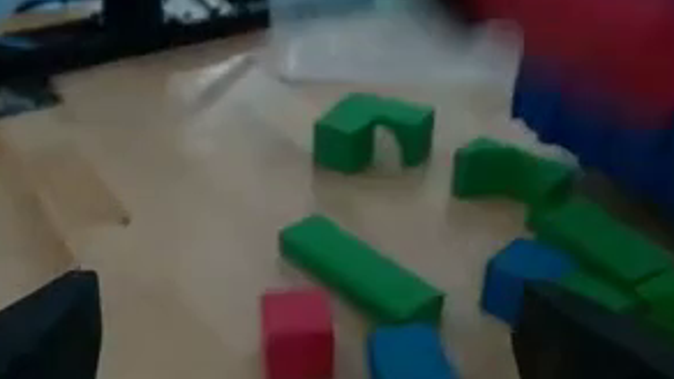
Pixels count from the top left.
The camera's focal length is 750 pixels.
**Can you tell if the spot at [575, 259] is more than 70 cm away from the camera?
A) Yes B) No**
B) No

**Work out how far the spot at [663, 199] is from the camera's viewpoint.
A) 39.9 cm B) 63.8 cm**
A) 39.9 cm

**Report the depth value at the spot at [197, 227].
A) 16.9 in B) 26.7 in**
A) 16.9 in

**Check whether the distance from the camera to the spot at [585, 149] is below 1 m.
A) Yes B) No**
A) Yes

